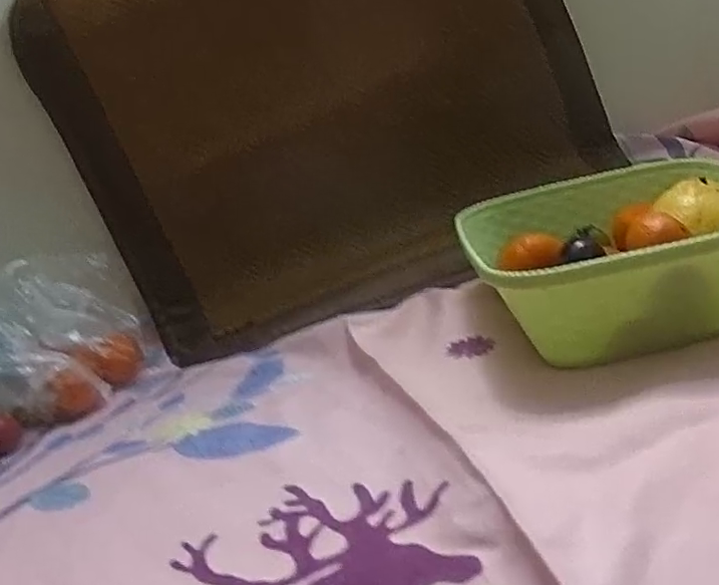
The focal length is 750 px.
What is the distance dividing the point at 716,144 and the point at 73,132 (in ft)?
1.69

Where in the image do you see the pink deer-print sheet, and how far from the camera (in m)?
[693,504], 0.220 m

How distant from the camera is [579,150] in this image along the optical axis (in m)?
0.57

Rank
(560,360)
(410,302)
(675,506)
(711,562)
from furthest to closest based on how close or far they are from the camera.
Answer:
(410,302) > (560,360) > (675,506) > (711,562)

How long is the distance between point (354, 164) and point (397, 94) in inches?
2.36

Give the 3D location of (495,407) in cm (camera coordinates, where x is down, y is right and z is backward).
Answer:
(4.8, 5.9, -31.7)

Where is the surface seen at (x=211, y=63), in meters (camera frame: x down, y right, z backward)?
(-0.161, -0.098, -0.495)

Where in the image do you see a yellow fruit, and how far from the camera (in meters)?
(701, 205), 0.333 meters

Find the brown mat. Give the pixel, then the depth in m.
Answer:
(302, 74), 0.510 m

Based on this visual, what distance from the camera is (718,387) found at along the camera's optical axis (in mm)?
278

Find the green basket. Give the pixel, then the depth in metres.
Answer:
(639, 289), 0.303 metres

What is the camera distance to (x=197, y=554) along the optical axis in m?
0.27

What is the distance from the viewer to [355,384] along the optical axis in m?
0.38

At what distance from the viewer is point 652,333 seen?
316 mm

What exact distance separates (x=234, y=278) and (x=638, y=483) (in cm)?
36.0

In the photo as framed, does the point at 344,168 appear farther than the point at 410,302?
Yes

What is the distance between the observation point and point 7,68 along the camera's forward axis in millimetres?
477

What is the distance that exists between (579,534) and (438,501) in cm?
5.9

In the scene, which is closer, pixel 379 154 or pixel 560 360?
pixel 560 360

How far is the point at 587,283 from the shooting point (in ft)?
0.99

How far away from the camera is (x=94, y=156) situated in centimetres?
50.0
